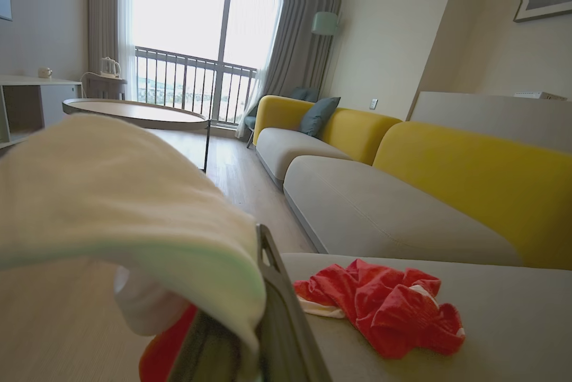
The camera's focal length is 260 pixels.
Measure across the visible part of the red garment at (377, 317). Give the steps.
Real size ≈ 11.7 cm
Edges: (373, 346), (387, 266)
Size in the image = √((387 − 373)² + (346 − 266)²) = 81 px
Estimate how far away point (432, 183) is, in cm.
127.7
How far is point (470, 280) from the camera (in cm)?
53.8
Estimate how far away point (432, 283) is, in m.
0.38
